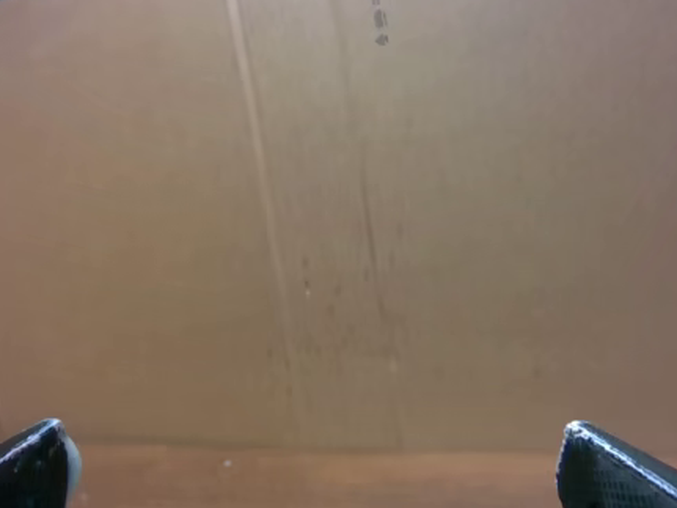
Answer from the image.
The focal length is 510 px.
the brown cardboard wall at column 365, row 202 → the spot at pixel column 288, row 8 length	26.2 cm
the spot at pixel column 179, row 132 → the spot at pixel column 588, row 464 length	71.7 cm
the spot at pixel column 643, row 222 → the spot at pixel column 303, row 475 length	50.0 cm
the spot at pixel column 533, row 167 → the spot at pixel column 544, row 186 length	2.4 cm
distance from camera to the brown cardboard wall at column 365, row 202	65.0 cm
